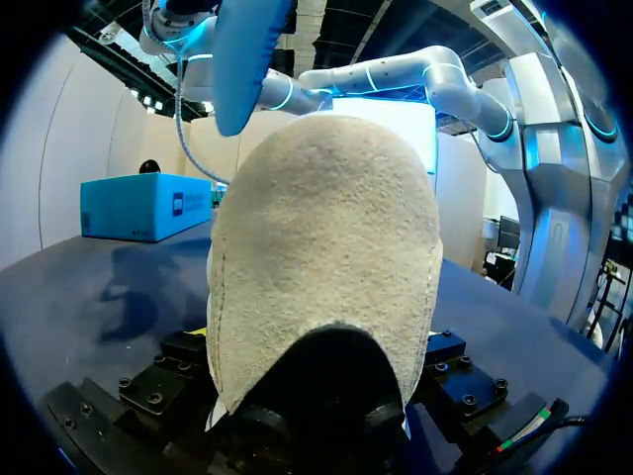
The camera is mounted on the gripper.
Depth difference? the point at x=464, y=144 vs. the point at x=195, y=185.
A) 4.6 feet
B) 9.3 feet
A) 4.6 feet
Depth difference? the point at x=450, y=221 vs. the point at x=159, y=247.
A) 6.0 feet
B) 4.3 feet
A) 6.0 feet
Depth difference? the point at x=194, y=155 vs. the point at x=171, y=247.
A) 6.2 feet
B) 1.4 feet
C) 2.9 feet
A) 6.2 feet
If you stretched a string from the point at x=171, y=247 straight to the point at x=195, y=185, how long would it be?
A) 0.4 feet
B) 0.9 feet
B) 0.9 feet
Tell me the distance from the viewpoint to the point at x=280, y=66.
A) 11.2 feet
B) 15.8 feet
A) 11.2 feet
